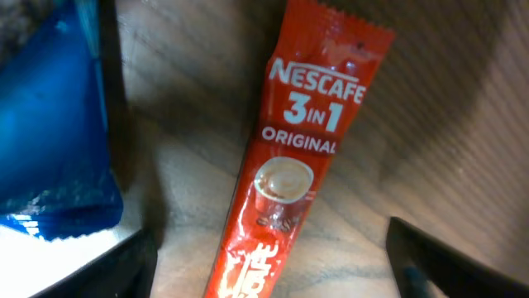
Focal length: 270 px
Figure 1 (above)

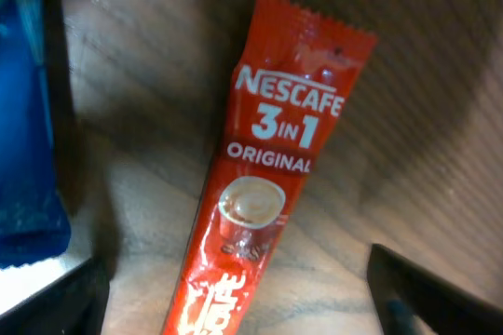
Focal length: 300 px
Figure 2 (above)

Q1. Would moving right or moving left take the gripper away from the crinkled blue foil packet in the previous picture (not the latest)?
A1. Right.

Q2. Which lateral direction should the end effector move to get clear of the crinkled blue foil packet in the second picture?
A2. Right.

